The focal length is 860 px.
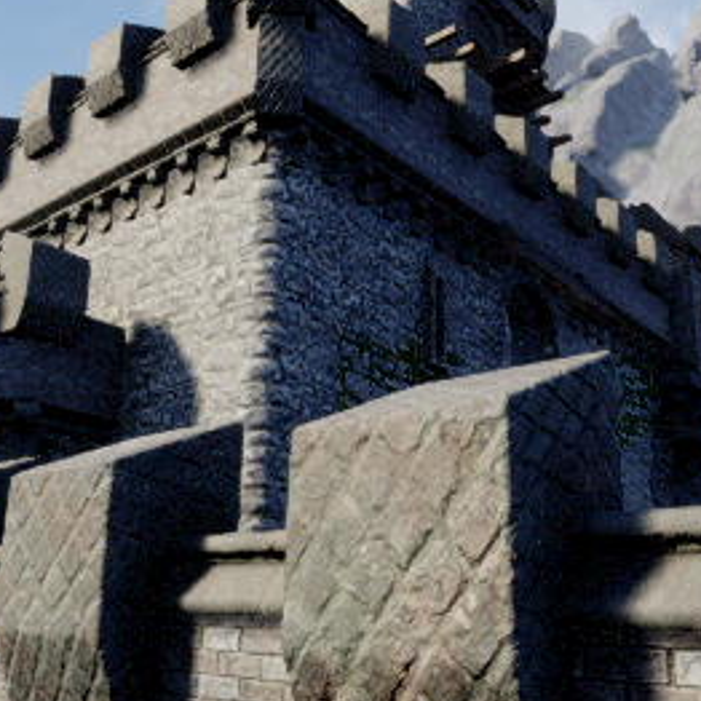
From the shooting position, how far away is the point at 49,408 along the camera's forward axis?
1671 cm

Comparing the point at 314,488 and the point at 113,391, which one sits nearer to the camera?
the point at 314,488

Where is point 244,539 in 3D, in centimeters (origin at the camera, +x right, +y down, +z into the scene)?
(-70, 124, 546)

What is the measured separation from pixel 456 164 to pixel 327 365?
285 inches

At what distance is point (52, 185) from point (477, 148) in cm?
1067

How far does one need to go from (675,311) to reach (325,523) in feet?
98.1

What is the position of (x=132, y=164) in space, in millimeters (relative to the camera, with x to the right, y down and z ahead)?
(-4957, -4129, 19329)

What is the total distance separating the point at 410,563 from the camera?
3962 mm

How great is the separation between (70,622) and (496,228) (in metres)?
18.4

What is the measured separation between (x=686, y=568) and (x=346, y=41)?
16.6 meters

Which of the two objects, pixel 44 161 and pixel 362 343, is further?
pixel 44 161

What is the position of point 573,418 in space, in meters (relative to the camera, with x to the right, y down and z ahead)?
(1.11, 0.35, 4.35)

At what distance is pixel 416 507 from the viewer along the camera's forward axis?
158 inches

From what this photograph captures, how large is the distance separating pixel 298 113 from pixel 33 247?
18.9ft

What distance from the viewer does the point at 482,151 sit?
2193 centimetres

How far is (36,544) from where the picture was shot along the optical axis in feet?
19.8

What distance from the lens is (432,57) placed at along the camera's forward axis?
111ft

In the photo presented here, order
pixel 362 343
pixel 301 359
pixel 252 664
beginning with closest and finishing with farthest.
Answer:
1. pixel 252 664
2. pixel 301 359
3. pixel 362 343

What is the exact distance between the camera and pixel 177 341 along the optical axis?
1726 cm

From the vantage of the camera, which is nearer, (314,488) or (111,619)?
(314,488)

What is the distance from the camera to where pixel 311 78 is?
683 inches

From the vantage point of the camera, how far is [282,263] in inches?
645

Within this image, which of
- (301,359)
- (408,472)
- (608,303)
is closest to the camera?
(408,472)
